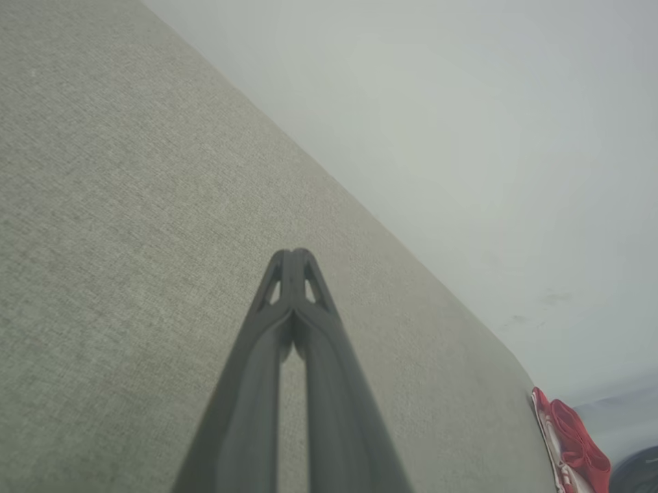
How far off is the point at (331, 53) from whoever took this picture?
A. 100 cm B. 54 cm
B.
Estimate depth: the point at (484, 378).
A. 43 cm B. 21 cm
A.
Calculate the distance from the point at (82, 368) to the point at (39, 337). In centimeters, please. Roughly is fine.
2 cm.
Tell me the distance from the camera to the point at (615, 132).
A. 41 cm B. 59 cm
B.
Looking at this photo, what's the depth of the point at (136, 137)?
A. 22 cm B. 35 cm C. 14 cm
A.
